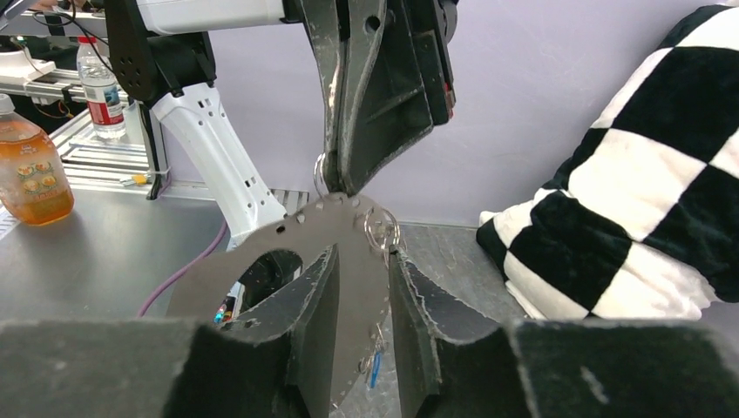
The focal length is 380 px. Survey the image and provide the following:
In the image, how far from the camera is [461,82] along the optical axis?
70.4 centimetres

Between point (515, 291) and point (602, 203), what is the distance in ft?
0.66

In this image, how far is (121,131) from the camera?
2.880ft

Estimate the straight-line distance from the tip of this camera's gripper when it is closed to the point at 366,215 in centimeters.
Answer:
2.6

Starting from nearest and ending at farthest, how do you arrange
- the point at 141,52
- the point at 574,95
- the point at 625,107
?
the point at 141,52 → the point at 625,107 → the point at 574,95

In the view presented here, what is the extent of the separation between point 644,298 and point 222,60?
752 mm

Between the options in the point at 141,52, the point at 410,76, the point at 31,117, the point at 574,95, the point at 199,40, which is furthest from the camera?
the point at 31,117

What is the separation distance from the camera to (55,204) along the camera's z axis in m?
0.61

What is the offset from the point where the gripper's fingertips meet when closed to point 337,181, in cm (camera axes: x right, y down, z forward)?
(-1.2, -2.9, 1.6)

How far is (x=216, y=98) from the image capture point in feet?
1.46

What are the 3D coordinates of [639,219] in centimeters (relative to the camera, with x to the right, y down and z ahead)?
(38.2, 1.2, 52.6)

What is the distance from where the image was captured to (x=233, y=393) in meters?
0.04

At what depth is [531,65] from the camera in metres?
0.69

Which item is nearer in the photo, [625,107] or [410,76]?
[410,76]

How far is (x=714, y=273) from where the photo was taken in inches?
19.66

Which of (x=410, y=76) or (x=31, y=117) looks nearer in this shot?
(x=410, y=76)

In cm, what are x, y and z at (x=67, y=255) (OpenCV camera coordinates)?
(-46.3, 7.0, 57.5)

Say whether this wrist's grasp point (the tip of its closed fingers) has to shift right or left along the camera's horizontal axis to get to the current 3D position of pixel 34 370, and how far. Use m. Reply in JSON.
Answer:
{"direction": "left", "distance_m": 0.026}

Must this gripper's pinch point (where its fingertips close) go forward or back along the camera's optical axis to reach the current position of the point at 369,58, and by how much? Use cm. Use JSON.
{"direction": "forward", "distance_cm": 2.4}

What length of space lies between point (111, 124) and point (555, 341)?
1.04 metres

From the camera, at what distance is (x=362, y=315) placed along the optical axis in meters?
0.19

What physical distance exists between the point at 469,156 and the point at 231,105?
48.7 cm

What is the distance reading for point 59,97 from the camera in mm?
1000

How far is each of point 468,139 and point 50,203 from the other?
29.62 inches

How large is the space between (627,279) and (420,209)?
0.44 meters

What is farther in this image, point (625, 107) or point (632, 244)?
point (625, 107)

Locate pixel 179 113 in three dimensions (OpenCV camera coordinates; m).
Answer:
(-0.208, -0.107, 0.415)
